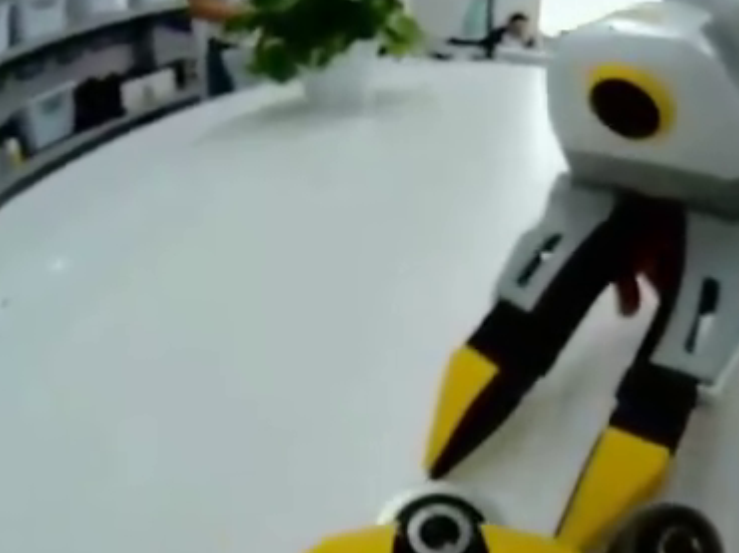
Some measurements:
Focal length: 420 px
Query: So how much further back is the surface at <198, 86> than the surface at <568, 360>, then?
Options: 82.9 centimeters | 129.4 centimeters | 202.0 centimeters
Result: 202.0 centimeters
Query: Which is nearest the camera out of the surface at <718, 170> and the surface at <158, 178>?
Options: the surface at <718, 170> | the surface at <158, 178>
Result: the surface at <718, 170>
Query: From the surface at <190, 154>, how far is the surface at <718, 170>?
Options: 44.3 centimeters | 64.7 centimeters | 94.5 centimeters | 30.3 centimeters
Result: 64.7 centimeters
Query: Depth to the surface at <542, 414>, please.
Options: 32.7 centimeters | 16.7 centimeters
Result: 16.7 centimeters
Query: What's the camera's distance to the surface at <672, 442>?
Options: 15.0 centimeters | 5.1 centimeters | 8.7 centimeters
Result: 8.7 centimeters
